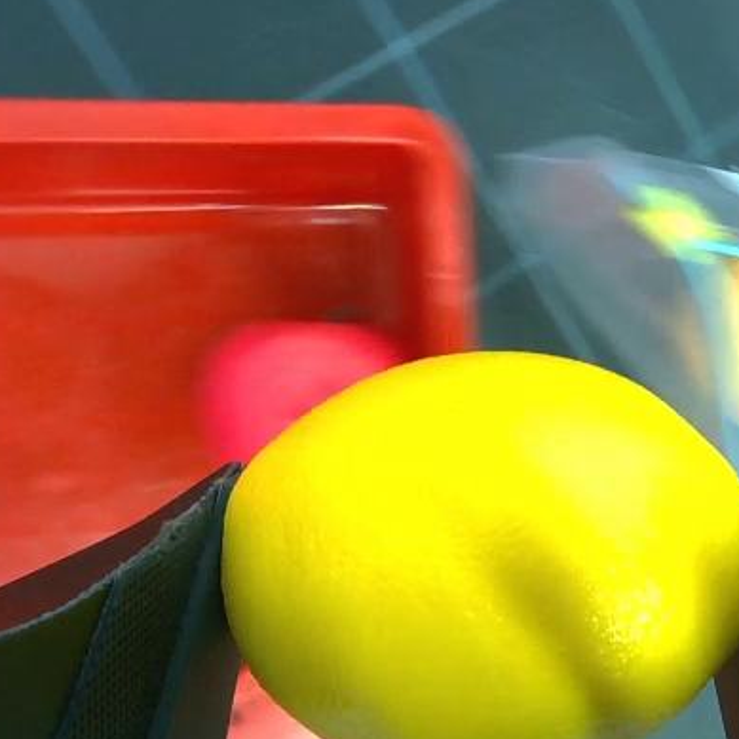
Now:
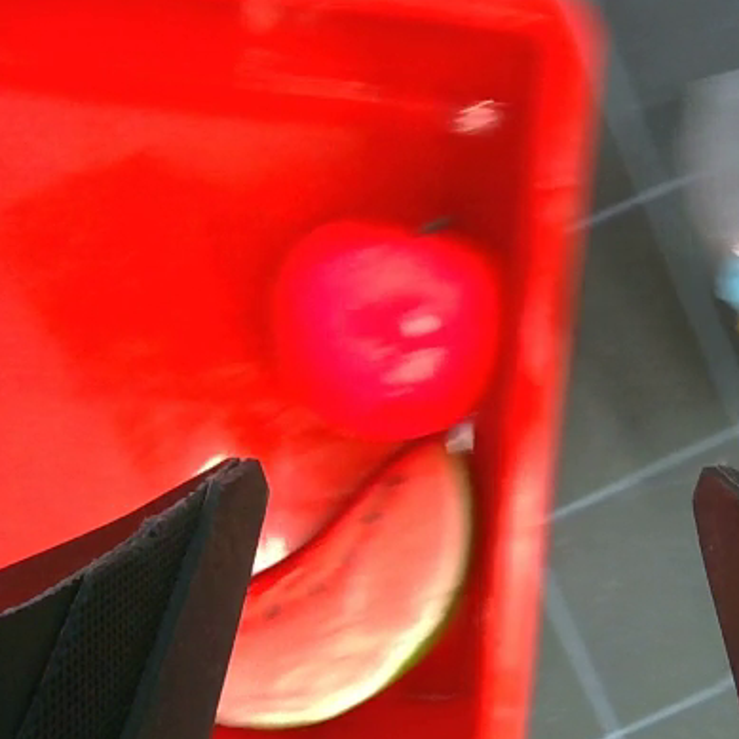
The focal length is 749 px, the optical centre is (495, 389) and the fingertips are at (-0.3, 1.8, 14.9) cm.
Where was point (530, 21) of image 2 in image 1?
[401, 142]
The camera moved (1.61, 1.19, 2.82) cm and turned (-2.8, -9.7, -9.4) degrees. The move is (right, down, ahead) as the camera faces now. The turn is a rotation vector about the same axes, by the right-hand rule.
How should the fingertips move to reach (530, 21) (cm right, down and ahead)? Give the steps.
In image 1: (401, 142)
Lens distortion: small
Without the rotation = (401, 142) rotated by (2.8, 9.7, 9.4) degrees = (572, 100)
Parallax in y = 100 - 21 = 79 px
Pixels from centre = 100 - 389 = -289 px
Depth = (focal length * move down - pixels from centre * move ahead) / parallax = (749 * 1.19 - (-289) * 2.82) / 79 = (891.31 - (-814.98)) / 79 = 1706.29 / 79 = 21.6 cm
Right of the camera = (x - centre x) * depth / focal length = (530 - 495) * 21.6 / 749 = 1.0 cm
Down from the camera = (y - centre y) * depth / focal length = (21 - 389) * 21.6 / 749 = -10.6 cm
From the fingertips = (right, down, depth) - fingertips = (1.0, -10.6, 21.6) - (-0.3, 1.8, 14.9) = (1.3, -12.4, 6.7) cm
Between the fingers? no
